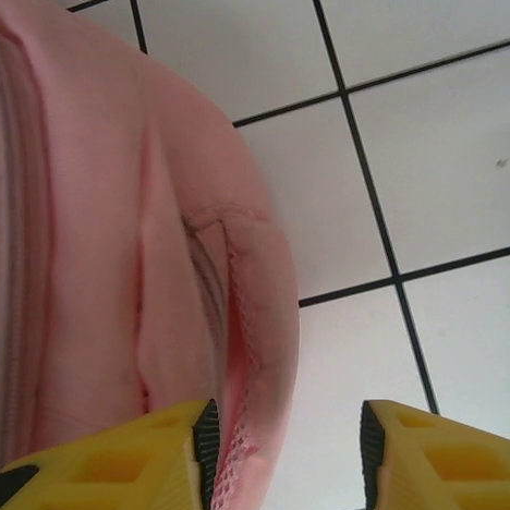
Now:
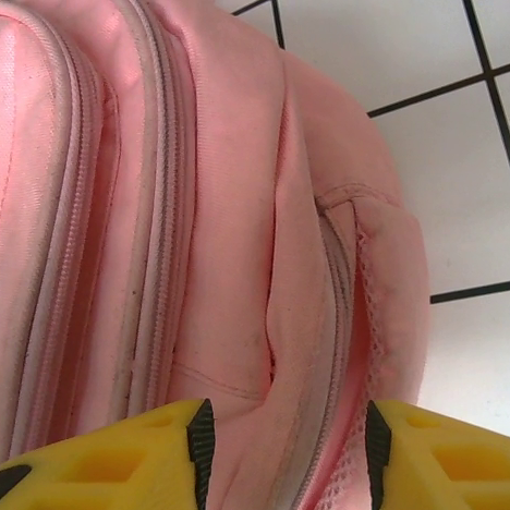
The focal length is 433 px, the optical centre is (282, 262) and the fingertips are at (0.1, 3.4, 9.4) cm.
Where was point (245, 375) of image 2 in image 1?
[117, 412]
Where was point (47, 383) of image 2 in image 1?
out of view
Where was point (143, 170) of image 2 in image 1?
out of view
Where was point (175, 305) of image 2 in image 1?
[34, 347]
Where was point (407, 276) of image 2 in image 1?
[278, 291]
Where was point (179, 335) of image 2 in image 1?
[41, 378]
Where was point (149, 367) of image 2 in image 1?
[6, 418]
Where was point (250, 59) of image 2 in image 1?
[104, 78]
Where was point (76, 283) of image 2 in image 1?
out of view
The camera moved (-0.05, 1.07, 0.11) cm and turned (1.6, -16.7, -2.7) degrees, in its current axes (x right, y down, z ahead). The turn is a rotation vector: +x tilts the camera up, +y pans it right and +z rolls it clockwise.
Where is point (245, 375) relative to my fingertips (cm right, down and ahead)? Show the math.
In image 1: (117, 412)
Lens distortion: small
Without the rotation = (117, 412) rotated by (-1.6, 16.7, 2.7) degrees = (243, 411)
Parallax in y = 411 - 375 = 36 px
Pixels from centre = 411 - 262 = 149 px
Depth = (focal length * move down - pixels from centre * move ahead) / parallax = (433 * 1.07 - 149 * 0.11) / 36 = (463.31 - 16.39) / 36 = 446.92 / 36 = 12.4 cm
Right of the camera = (x - centre x) * depth / focal length = (245 - 282) * 12.4 / 433 = -1.1 cm
Down from the camera = (y - centre y) * depth / focal length = (375 - 262) * 12.4 / 433 = 3.2 cm
From the fingertips = (right, down, depth) - fingertips = (-1.1, 3.2, 12.4) - (0.1, 3.4, 9.4) = (-1.2, -0.2, 3.0) cm
Would closing now pinch that exact spot? no
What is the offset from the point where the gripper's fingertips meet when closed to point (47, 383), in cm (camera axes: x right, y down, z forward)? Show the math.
In image 1: out of view, so can't triangulate
Depth ≈ 12.4 cm
Right of the camera = (x - centre x) * depth / focal length = (47 - 282) * 12.4 / 433 = -6.7 cm
Down from the camera = (y - centre y) * depth / focal length = (383 - 262) * 12.4 / 433 = 3.5 cm
From the fingertips = (right, down, depth) - fingertips = (-6.7, 3.5, 12.4) - (0.1, 3.4, 9.4) = (-6.8, 0.1, 3.0) cm
Would closing now pinch that exact spot? no
